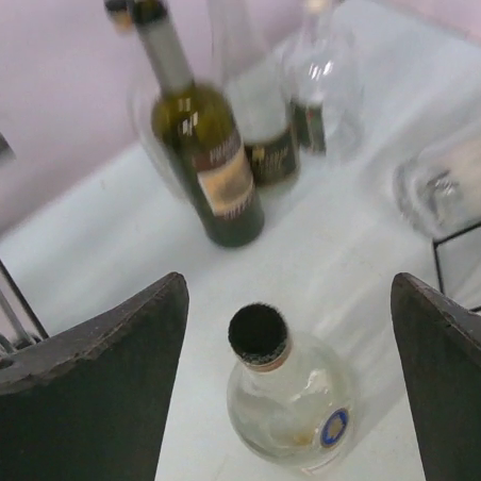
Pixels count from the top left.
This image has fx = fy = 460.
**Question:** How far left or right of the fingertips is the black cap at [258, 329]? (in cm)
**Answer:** left by 1.4

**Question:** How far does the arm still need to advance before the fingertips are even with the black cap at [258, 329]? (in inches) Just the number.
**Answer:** 0.8

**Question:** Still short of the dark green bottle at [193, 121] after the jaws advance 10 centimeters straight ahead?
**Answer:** Yes

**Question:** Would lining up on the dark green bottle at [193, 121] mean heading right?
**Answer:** No

